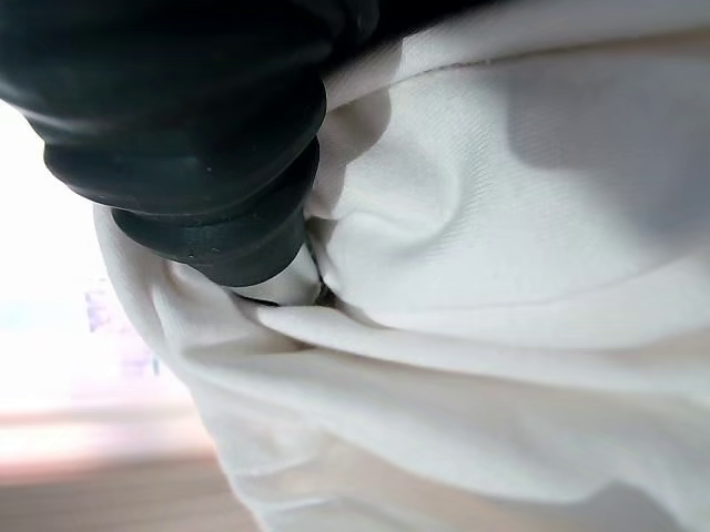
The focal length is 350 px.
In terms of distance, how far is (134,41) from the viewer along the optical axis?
81 millimetres

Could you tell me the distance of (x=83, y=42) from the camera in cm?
7.9

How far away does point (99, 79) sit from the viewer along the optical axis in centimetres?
8.4

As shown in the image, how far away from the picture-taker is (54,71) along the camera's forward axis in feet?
0.269

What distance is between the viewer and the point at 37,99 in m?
0.088

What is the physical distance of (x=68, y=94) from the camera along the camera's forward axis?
8.6cm

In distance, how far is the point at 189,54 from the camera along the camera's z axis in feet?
0.284

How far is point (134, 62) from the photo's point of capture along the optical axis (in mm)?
83

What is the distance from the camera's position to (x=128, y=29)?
3.12 inches
